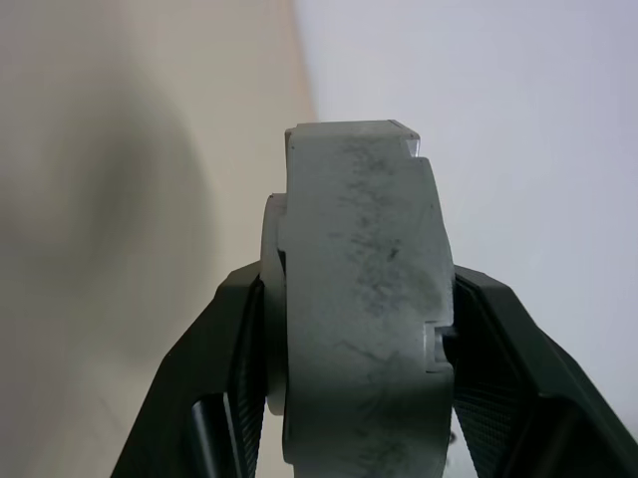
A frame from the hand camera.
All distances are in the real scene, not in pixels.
Between the point at 388,208 and the point at 287,341, the distance is 3cm.
The depth of the point at 391,233 is 7cm.
The Euclidean distance from the point at 315,414 to the point at 391,233 measures 3cm.
The distance from the point at 202,330 to the point at 151,130 is 12cm.
Seen from the camera, the point at 151,130 lies at a depth of 16cm.
